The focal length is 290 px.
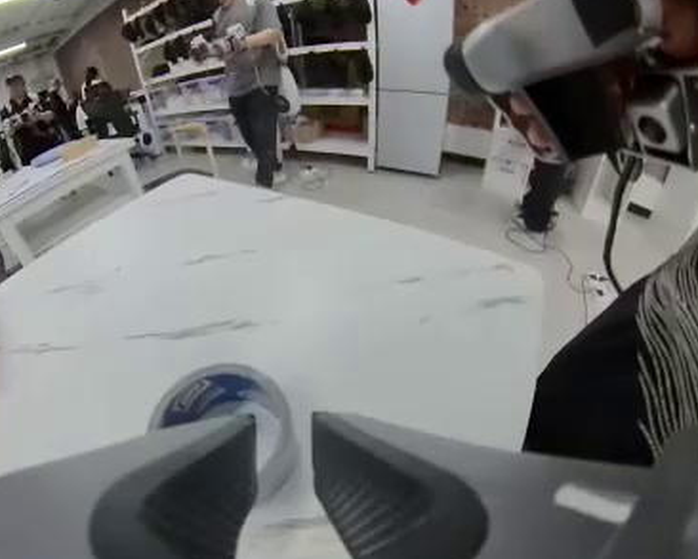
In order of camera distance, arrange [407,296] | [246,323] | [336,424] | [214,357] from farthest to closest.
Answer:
[407,296] → [246,323] → [214,357] → [336,424]

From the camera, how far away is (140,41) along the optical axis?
215.6 centimetres

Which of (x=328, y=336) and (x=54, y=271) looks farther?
(x=54, y=271)

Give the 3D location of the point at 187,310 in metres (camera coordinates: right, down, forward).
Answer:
(-0.169, 0.034, 0.271)

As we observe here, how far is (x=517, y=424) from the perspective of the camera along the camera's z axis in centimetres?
20.6

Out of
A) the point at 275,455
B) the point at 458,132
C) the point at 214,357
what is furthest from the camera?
the point at 458,132

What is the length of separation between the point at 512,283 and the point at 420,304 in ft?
0.390

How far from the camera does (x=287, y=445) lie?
157mm

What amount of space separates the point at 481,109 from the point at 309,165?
63.36 inches

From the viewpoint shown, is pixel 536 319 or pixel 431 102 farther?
pixel 431 102

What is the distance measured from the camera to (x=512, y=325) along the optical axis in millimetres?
279

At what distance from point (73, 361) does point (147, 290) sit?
120 millimetres

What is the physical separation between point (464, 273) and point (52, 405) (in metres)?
0.452

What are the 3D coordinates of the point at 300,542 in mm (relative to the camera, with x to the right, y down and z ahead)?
(-20, 162, 139)

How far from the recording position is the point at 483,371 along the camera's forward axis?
0.240 m

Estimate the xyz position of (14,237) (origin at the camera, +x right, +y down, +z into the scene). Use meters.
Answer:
(-1.021, -0.138, 0.507)

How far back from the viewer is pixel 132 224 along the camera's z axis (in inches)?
15.95

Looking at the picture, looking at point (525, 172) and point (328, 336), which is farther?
point (525, 172)

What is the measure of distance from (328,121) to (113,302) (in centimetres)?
281.9

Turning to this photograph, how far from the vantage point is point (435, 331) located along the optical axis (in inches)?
10.62

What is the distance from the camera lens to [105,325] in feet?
0.797

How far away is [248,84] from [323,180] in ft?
3.119

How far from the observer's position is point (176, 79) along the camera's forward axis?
244.3 cm
